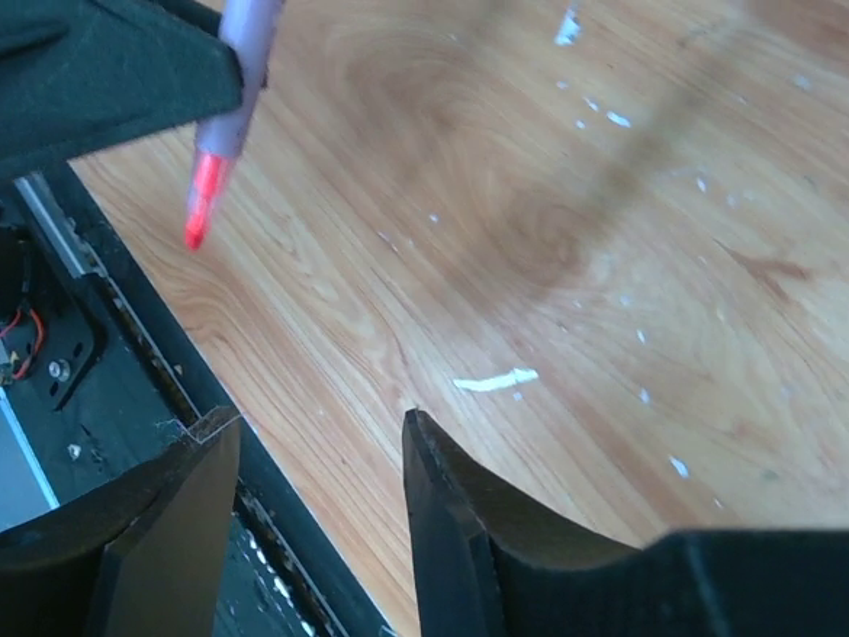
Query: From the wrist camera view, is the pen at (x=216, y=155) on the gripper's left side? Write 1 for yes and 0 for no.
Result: 1
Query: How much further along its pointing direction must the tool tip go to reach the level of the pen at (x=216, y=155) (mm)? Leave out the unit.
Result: 36
